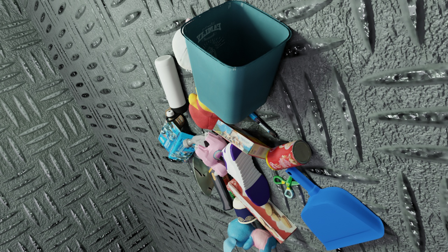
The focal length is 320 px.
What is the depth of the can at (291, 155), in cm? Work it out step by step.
Edges: (266, 161), (311, 149)
Real size across the line of sight ~ 12.8 cm
Size in the image = sqrt((311 - 266)**2 + (161 - 149)**2) = 47 px
Distance from the camera = focal length * real size / size in the image = 320 * 12.8 / 47 = 87.1 cm
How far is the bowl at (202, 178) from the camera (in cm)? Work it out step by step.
Edges: (196, 157), (208, 196)
Real size across the line of sight ~ 16.6 cm
Size in the image = sqrt((208 - 196)**2 + (196 - 157)**2) = 41 px
Distance from the camera = focal length * real size / size in the image = 320 * 16.6 / 41 = 129.6 cm
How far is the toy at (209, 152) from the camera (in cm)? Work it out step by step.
Edges: (214, 133), (214, 174)
Real size across the line of sight ~ 14.7 cm
Size in the image = 174 - 133 = 41 px
Distance from the camera = focal length * real size / size in the image = 320 * 14.7 / 41 = 114.7 cm
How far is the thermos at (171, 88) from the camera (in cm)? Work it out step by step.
Edges: (163, 55), (177, 117)
Real size across the line of sight ~ 23.4 cm
Size in the image = sqrt((177 - 163)**2 + (117 - 55)**2) = 64 px
Distance from the camera = focal length * real size / size in the image = 320 * 23.4 / 64 = 117.0 cm
